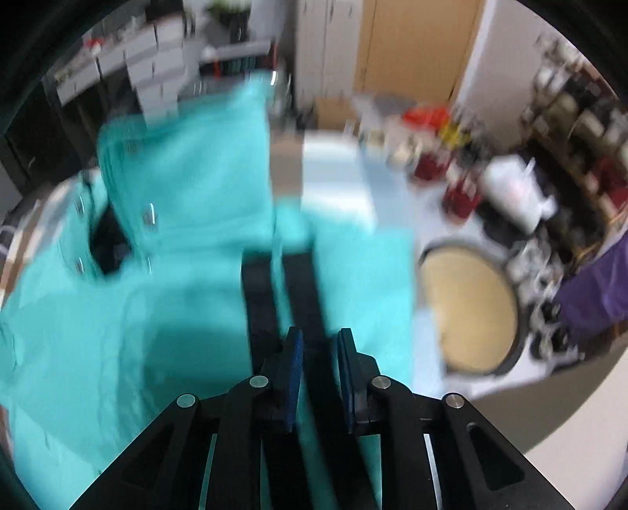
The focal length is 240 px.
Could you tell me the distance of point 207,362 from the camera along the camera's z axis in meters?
0.13

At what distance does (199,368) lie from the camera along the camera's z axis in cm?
12.4

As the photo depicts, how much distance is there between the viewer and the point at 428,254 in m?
0.40

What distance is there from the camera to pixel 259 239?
15.7 cm

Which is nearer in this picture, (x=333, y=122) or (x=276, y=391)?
(x=276, y=391)

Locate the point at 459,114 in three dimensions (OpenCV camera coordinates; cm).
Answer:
(83.6, -96.9, 106.0)

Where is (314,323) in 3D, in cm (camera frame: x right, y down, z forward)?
(-0.4, 2.7, 13.0)

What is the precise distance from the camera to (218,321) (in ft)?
0.45

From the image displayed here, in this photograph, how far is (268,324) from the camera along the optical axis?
0.13m

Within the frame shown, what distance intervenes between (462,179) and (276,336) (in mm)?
846

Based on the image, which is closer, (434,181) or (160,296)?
(160,296)

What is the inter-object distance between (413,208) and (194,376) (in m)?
0.82

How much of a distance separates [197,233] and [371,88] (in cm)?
164.3

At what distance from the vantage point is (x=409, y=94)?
124.1 cm

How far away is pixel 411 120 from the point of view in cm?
106.5

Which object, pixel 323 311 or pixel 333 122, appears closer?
pixel 323 311

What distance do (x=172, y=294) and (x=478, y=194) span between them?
86.1cm
